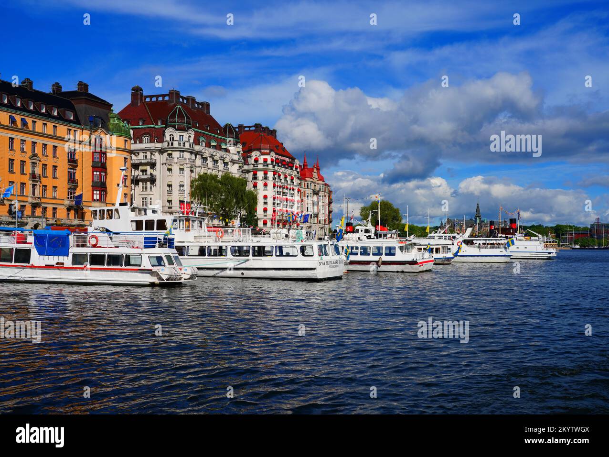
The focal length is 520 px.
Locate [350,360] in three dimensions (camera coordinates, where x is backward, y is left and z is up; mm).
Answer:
(-19335, -1704, -4909)

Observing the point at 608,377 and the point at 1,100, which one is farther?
the point at 1,100

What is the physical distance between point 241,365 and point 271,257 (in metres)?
34.0

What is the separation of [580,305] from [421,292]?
1213 centimetres

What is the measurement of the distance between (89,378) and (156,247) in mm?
27607

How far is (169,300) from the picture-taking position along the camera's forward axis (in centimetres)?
3499

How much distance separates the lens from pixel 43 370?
17.1 meters

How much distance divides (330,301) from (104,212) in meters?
28.4

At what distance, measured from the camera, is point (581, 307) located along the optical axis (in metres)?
36.2

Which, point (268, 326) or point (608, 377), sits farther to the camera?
point (268, 326)

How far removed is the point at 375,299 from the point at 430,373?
20.7 m

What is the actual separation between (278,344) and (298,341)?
3.62 feet

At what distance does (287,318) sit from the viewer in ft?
95.4

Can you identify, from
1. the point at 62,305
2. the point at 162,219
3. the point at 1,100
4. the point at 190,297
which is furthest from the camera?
the point at 1,100

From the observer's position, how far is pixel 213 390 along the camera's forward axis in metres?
15.4

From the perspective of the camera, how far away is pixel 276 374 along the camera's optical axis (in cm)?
1736

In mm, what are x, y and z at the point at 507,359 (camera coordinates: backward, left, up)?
(-19876, -7745, -4985)

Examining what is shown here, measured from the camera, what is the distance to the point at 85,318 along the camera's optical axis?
1072 inches

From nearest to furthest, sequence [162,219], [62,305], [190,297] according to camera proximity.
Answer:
[62,305] → [190,297] → [162,219]

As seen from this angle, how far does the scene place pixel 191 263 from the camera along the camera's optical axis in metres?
55.7

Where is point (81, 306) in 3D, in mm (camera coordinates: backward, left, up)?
(-31288, 13412, -4708)

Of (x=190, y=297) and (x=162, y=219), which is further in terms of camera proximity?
(x=162, y=219)

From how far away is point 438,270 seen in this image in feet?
253
